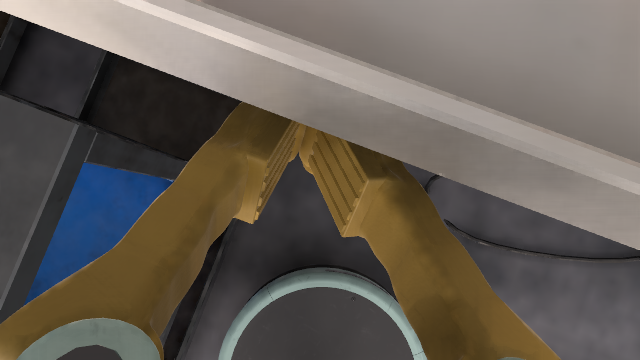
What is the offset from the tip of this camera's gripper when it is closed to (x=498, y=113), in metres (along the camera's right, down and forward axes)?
(0.028, 0.012, -0.079)

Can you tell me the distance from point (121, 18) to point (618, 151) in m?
0.09

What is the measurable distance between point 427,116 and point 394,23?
3.8 centimetres

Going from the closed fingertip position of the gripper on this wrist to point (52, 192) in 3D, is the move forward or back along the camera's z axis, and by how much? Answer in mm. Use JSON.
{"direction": "forward", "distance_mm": 197}

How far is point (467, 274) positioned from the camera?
86 mm

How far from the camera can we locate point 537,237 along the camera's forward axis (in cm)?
104.2

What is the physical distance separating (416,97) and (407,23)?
37 mm

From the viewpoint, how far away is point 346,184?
0.11 m

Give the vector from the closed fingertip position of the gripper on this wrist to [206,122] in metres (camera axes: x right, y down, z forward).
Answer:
(-0.271, -0.119, 0.898)

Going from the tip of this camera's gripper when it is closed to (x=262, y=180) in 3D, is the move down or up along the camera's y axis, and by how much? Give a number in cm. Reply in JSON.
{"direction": "down", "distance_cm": 2.1}

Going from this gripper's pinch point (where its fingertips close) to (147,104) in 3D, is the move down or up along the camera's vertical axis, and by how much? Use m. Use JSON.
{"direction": "up", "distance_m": 0.164}

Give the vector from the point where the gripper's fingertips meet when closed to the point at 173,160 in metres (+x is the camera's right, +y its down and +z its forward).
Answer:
(-0.184, -0.004, 0.412)

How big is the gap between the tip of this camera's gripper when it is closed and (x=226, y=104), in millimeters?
942

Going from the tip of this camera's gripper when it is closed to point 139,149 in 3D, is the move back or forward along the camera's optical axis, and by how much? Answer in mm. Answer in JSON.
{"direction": "forward", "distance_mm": 312}

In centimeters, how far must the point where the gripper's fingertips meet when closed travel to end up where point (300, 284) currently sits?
74.5

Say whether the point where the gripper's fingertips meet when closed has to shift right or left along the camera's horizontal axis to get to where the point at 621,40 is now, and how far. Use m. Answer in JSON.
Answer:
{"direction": "right", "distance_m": 0.065}

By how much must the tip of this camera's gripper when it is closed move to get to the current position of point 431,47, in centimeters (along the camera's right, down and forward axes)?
(2.7, -0.6, -4.9)

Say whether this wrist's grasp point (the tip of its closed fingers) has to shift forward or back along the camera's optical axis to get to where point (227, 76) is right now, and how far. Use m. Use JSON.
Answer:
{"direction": "back", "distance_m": 0.060}

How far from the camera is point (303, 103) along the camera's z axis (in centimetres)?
7.2

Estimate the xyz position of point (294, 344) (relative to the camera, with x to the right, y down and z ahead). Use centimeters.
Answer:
(-5.0, 32.3, 83.3)
